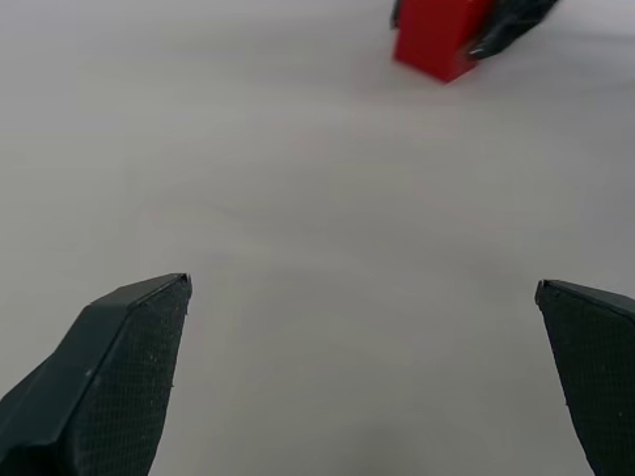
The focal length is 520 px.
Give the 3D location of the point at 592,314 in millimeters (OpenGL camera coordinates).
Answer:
(45, -12, -82)

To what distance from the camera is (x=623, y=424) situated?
0.071 metres

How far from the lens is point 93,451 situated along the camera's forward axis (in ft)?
0.201

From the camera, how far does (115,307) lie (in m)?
0.073

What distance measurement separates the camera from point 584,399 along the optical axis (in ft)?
0.266

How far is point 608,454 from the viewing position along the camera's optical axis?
7.4cm

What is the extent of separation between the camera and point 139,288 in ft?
0.286

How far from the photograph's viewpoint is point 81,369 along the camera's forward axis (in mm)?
63

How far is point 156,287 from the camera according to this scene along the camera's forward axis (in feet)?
0.287

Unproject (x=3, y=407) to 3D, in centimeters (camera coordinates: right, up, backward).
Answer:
(-3.7, -2.0, -5.9)

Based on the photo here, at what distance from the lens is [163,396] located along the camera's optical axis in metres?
0.085
